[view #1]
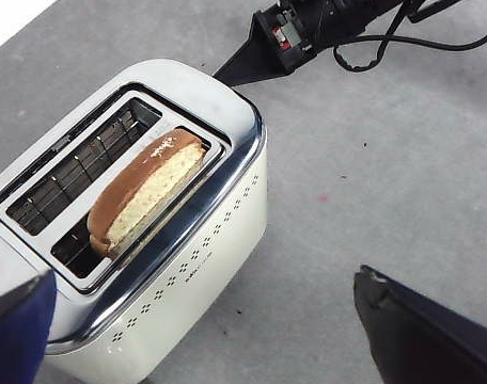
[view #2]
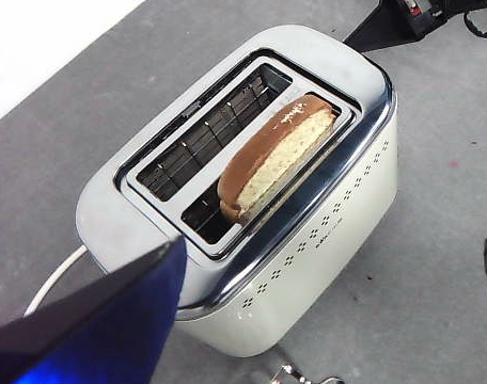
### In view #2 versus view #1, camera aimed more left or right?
left

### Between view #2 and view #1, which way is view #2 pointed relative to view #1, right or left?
left

